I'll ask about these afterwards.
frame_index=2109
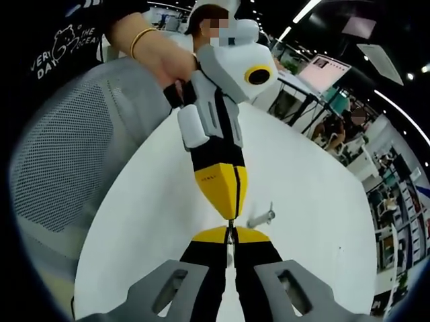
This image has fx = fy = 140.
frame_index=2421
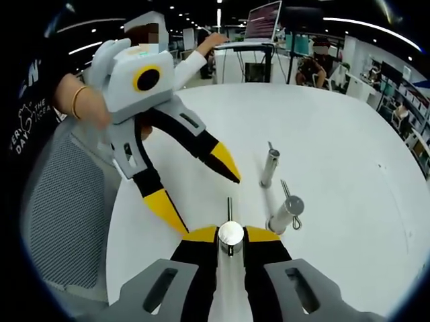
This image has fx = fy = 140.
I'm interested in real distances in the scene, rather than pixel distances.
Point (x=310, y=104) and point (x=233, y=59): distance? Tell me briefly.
~65.9 in
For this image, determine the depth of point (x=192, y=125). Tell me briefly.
Looks like 5.8 in.
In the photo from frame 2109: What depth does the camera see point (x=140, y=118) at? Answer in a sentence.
The depth is 10.7 in.
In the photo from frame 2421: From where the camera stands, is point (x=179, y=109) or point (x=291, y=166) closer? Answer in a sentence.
It's point (x=179, y=109).
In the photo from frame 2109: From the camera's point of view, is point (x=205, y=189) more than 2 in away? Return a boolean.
True
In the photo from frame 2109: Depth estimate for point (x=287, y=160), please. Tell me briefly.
15.4 in.
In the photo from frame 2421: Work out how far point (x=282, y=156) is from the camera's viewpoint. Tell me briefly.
Estimated at 9.0 in.
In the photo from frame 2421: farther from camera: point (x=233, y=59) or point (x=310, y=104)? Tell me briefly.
Point (x=233, y=59).
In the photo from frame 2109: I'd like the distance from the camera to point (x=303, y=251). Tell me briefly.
Close to 9.0 in.
